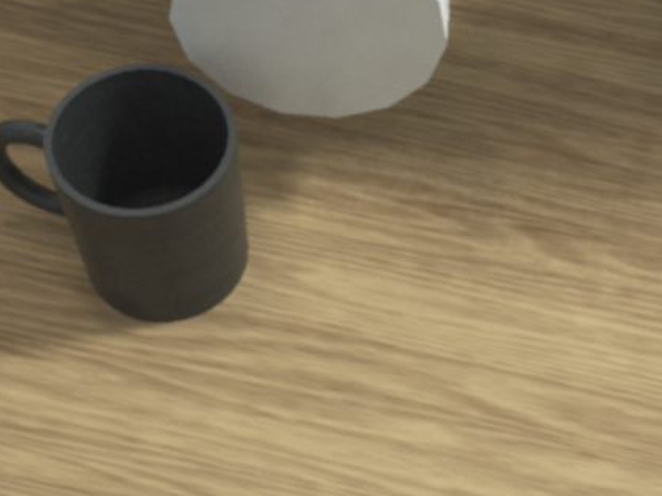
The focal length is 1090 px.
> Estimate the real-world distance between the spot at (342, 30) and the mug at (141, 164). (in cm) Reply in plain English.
About 11.9 centimetres.
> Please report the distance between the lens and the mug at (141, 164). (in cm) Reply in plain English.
Approximately 49.0 centimetres.
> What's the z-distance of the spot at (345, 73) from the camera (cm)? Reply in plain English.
The camera is 45.0 centimetres from the spot at (345, 73).
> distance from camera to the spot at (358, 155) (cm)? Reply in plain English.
Somewhere near 52.3 centimetres.
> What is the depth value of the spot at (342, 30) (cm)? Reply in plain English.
42.8 centimetres from the camera.
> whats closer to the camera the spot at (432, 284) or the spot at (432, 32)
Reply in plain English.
The spot at (432, 32) is the nearer one.
